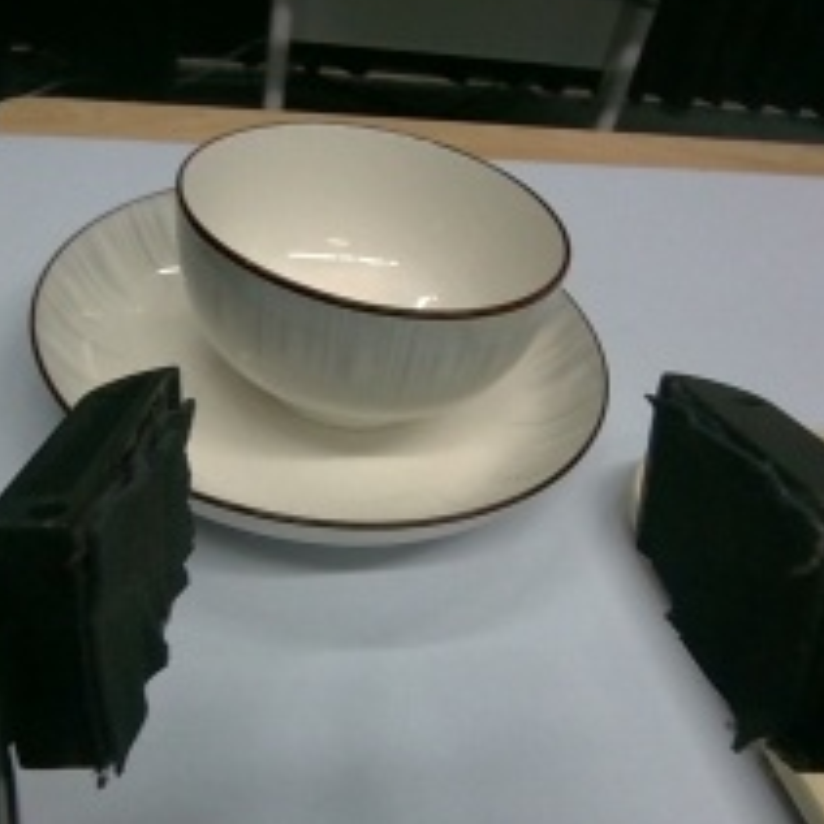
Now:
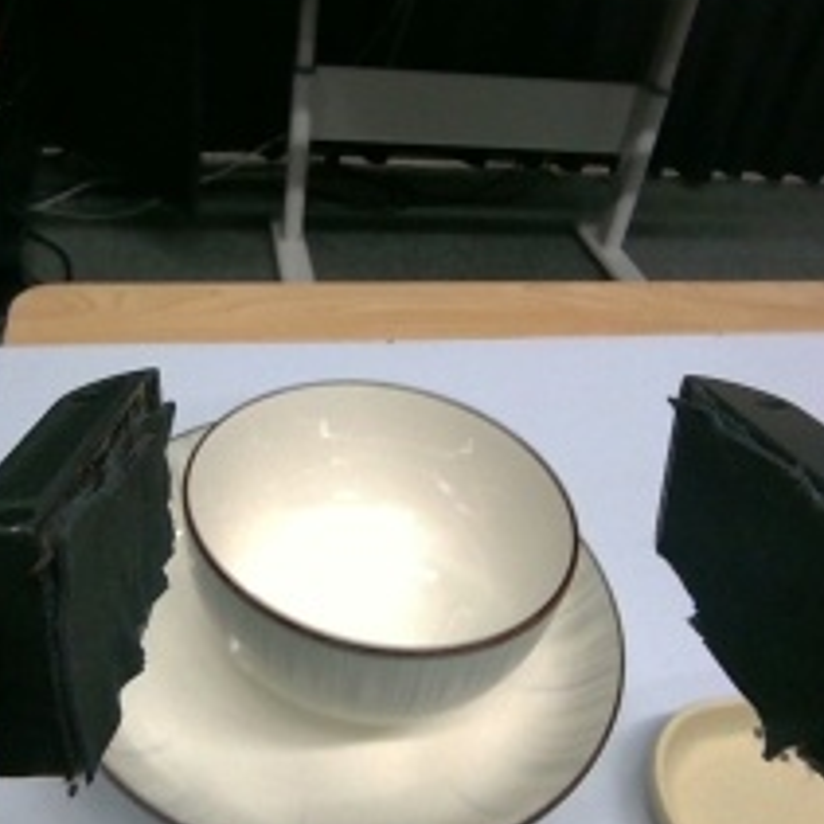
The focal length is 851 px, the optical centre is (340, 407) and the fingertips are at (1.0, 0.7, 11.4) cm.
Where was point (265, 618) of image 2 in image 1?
[261, 278]
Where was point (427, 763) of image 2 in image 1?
[412, 478]
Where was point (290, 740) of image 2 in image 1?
[280, 450]
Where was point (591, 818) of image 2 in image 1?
[573, 536]
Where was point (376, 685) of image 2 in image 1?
[370, 355]
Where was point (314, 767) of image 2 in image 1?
[303, 475]
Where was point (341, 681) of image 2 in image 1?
[335, 349]
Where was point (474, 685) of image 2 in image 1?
[463, 374]
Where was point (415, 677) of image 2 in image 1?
[409, 346]
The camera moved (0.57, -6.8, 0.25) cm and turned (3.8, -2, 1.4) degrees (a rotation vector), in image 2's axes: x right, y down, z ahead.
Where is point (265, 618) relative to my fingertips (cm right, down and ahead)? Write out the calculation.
Same point in image 1: (261, 278)
Lens distortion: small
Corrected for the turn = (261, 278) rotated by (-3.8, 2, -1.4) degrees = (289, 337)
Shift in y = 337 - 618 = -281 px
Pixels from centre = 337 - 407 = -70 px
Depth = (focal length * move down - pixels from centre * move ahead) / shift = (851 * (-6.8) - (-70) * 0.25) / (-281) = (-5786.8 - (-17.5)) / (-281) = -5769.3 / (-281) = 20.5 cm
Right of the camera = (x - centre x) * depth / focal length = (265 - 340) * 20.5 / 851 = -1.8 cm
Down from the camera = (y - centre y) * depth / focal length = (618 - 407) * 20.5 / 851 = 5.1 cm
From the fingertips = (right, down, depth) - fingertips = (-1.8, 5.1, 20.5) - (1.0, 0.7, 11.4) = (-2.8, 4.4, 9.1) cm
Between the fingers? no
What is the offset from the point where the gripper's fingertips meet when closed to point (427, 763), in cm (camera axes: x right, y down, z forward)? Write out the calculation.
Same point in image 1: (412, 478)
Lens distortion: small
Corrected for the turn = (412, 478) rotated by (-3.8, 2, -1.4) degrees = (445, 533)
Shift in y = 533 - 763 = -230 px
Pixels from centre = 533 - 407 = 126 px
Depth = (focal length * move down - pixels from centre * move ahead) / shift = (851 * (-6.8) - 126 * 0.25) / (-230) = (-5786.8 - 31.5) / (-230) = -5818.3 / (-230) = 25.3 cm
Right of the camera = (x - centre x) * depth / focal length = (427 - 340) * 25.3 / 851 = 2.6 cm
Down from the camera = (y - centre y) * depth / focal length = (763 - 407) * 25.3 / 851 = 10.6 cm
From the fingertips = (right, down, depth) - fingertips = (2.6, 10.6, 25.3) - (1.0, 0.7, 11.4) = (1.6, 9.9, 13.9) cm
Between the fingers? no
